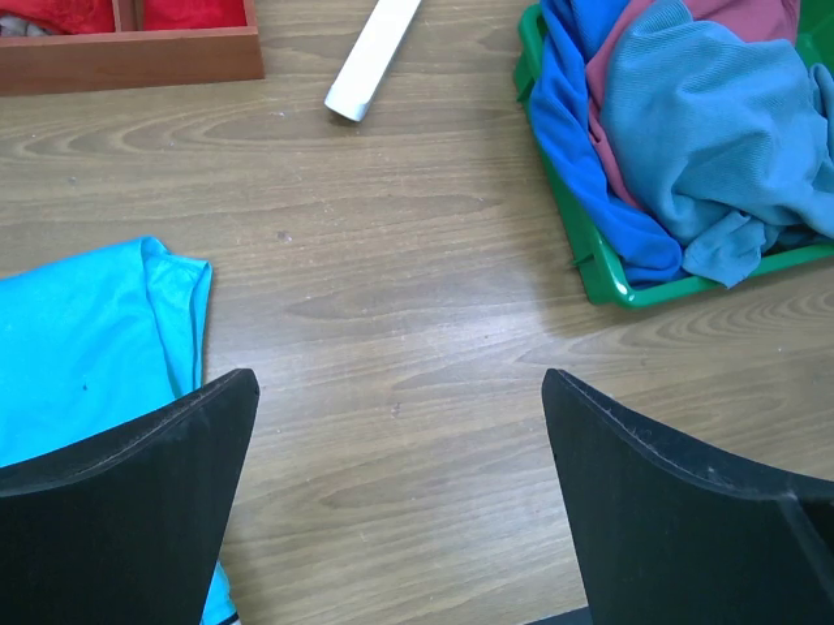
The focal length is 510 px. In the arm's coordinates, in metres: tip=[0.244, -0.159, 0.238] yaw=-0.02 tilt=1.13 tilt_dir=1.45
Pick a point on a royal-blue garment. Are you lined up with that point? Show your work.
Royal-blue garment: pixel (580, 25)
Going straight down, the gripper lands at: (347, 419)
Error right in the picture ≈ 0.150 m
Error up in the picture ≈ 0.274 m
Picture right, in the arm's axes = (cos(yaw), sin(yaw)) = (cos(-0.02), sin(-0.02)) = (1.000, -0.020)
Picture up, in the arm's axes = (-sin(yaw), cos(yaw)) = (0.020, 1.000)
Move = error right × picture right + error up × picture up = 0.150 × (1.000, -0.020) + 0.274 × (0.020, 1.000) = (0.155, 0.271) m
Goal = tip + move = (0.244, -0.159) + (0.155, 0.271) = (0.399, 0.112) m
Distance to move = √(0.155² + 0.271²) = 0.312 m
Lined up (within 0.02 m)? 0.312 ≥ 0.02, so no
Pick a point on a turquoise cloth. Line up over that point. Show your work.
Turquoise cloth: pixel (719, 133)
Going straight down, the gripper lands at: (347, 419)
Error right in the picture ≈ 0.224 m
Error up in the picture ≈ 0.176 m
Picture right, in the arm's axes = (cos(yaw), sin(yaw)) = (cos(-0.02), sin(-0.02)) = (1.000, -0.020)
Picture up, in the arm's axes = (-sin(yaw), cos(yaw)) = (0.020, 1.000)
Move = error right × picture right + error up × picture up = 0.224 × (1.000, -0.020) + 0.176 × (0.020, 1.000) = (0.228, 0.172) m
Goal = tip + move = (0.244, -0.159) + (0.228, 0.172) = (0.472, 0.013) m
Distance to move = √(0.228² + 0.172²) = 0.286 m
Lined up already (within 0.02 m)? 0.286 ≥ 0.02, so no
